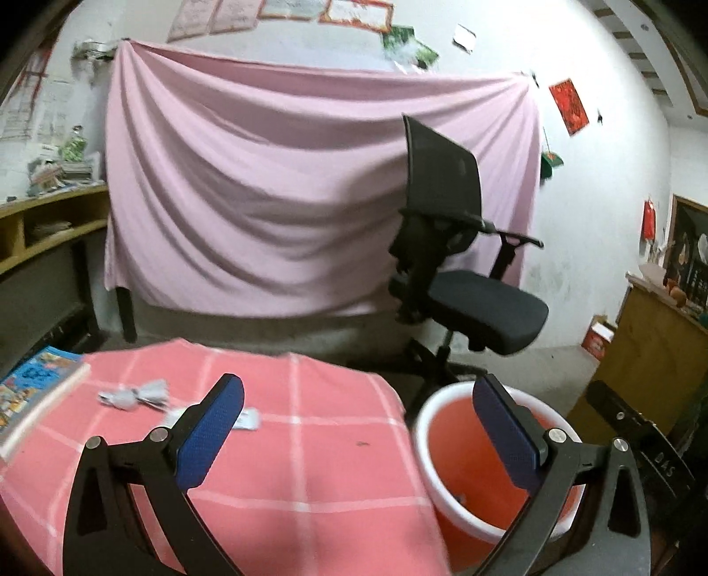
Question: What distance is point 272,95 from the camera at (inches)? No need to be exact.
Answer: 28 inches.

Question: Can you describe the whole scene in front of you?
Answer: Your two black gripper fingers with dark blue pads are open over a surface covered in a pink checked cloth, which holds a bundled pale cable, a white item and a colourful book. Next to it is a round orange tub with a white rim, and behind are a black office chair and a large pink sheet hanging along a pale wall. A wooden shelf is on the left, papers are stuck up on the wall, and a wooden cabinet stands on the right.

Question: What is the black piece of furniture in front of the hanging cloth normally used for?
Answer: It is an office chair, normally used for sitting at a desk.

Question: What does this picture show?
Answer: It shows a room seen from behind your gripper's two open fingers, with a pink checked cloth below, a round orange tub, a black office chair and a pink sheet hung along the wall.

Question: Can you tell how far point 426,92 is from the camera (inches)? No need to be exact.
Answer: 32 inches.

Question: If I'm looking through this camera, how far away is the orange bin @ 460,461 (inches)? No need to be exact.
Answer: 16 inches.

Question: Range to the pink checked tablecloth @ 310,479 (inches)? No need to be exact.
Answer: 8 inches.

